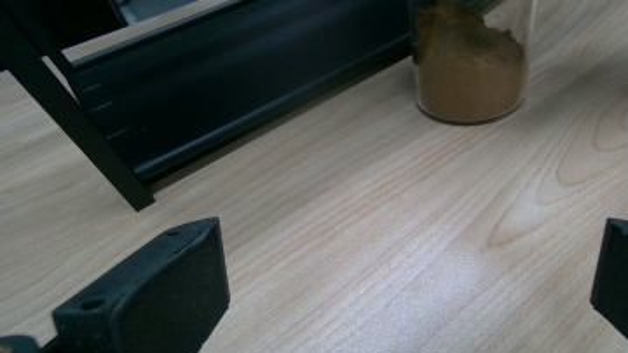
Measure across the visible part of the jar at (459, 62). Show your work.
True size ≈ 7.3 cm
Edge pixels: (414, 62), (527, 62)
Size in the image = 527 - 414 = 113 px
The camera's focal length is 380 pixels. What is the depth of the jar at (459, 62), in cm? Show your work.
Depth = focal length * true size / size in the image = 380 * 7.3 / 113 = 24.5 cm
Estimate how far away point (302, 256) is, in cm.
20.3
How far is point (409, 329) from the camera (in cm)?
16.7
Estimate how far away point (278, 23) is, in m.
0.396
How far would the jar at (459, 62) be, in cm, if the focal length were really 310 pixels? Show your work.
Depth = focal length * true size / size in the image = 310 * 7.3 / 113 = 20.0 cm
